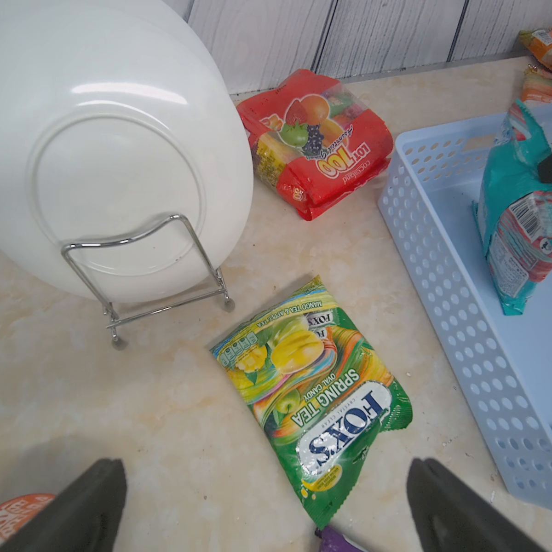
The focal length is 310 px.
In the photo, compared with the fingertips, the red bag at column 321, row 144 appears higher.
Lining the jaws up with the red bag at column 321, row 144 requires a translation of 7.4 cm to the right and 6.8 cm up.
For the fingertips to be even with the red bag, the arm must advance 31.6 cm.
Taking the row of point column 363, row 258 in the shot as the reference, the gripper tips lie below it.
